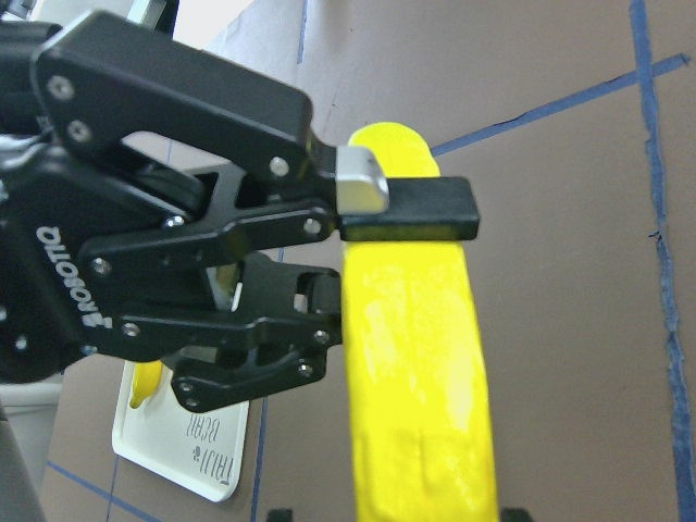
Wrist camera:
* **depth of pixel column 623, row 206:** 32.1cm
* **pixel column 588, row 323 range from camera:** 32.1cm
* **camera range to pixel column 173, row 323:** 16.3cm
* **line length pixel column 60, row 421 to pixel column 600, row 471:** 109.9cm
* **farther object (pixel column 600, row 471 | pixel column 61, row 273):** pixel column 600, row 471
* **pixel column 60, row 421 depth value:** 106.0cm
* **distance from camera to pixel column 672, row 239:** 29.6cm
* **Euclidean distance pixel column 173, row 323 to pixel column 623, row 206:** 28.7cm
